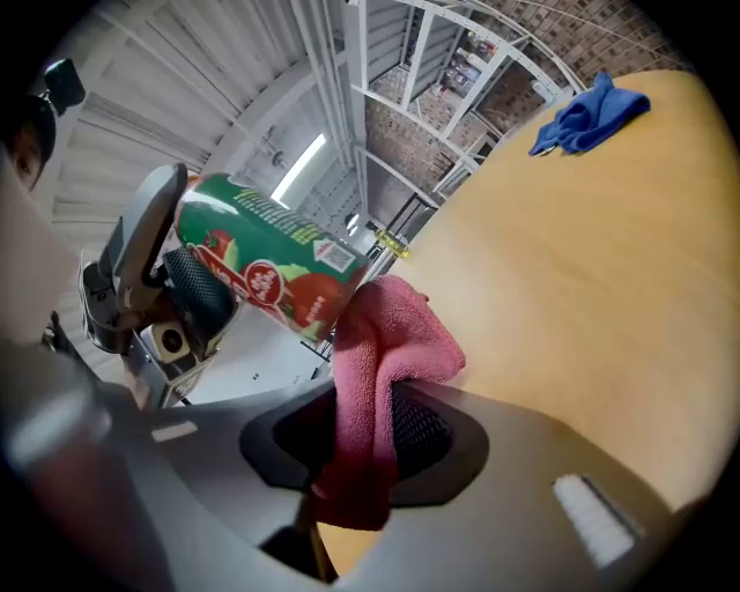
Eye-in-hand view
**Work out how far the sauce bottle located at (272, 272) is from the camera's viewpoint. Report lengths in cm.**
7.5

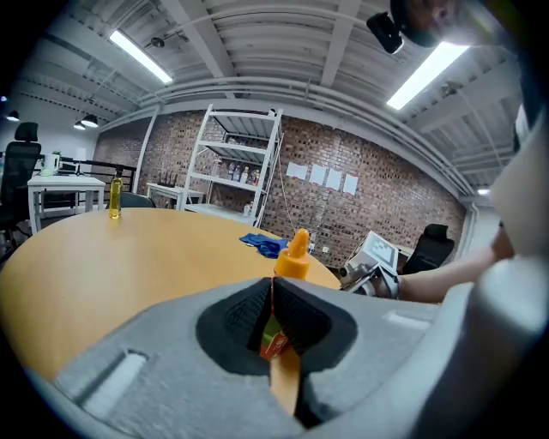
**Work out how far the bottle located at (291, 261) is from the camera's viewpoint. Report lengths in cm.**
10.7

